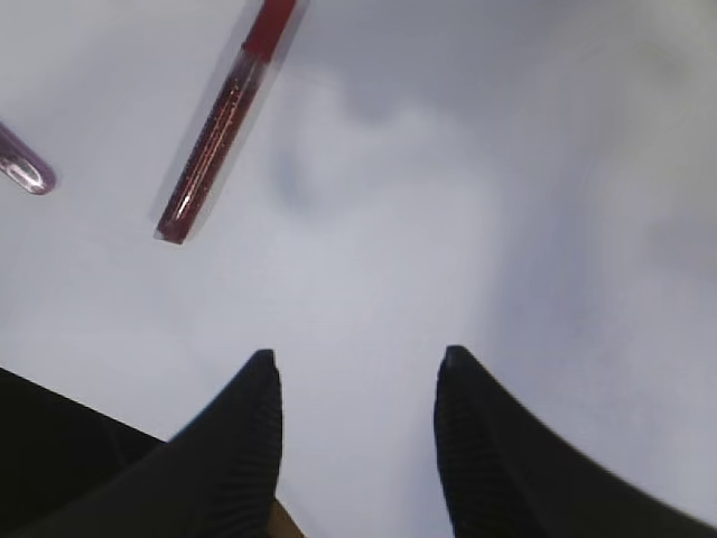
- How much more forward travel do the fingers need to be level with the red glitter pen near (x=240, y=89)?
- 0.155 m ahead.
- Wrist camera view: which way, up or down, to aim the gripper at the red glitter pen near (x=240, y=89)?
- The gripper should go up.
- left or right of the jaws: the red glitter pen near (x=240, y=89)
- For the red glitter pen near (x=240, y=89), it's left.
